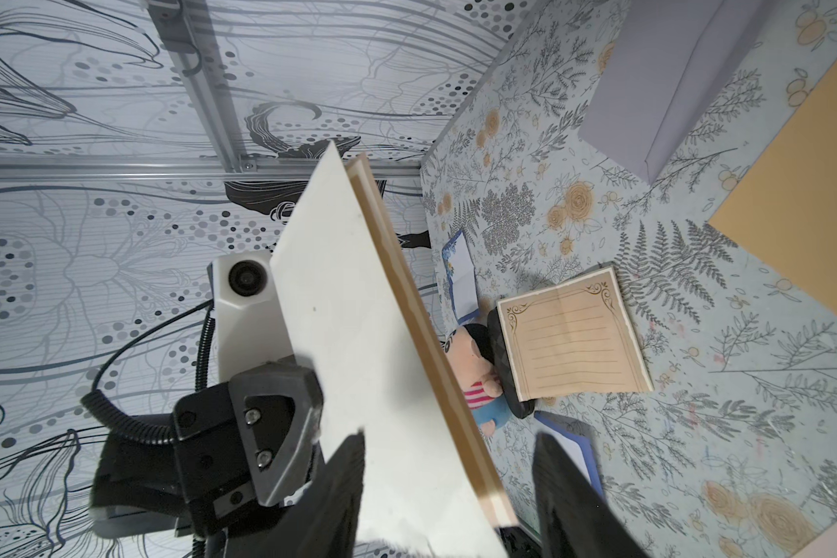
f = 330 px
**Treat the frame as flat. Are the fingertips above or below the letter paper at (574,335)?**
below

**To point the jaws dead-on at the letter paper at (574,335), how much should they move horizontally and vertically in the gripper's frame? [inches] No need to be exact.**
6 inches to the right, then 7 inches down

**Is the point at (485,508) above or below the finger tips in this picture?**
below

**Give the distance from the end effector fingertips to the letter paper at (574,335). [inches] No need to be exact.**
15 inches

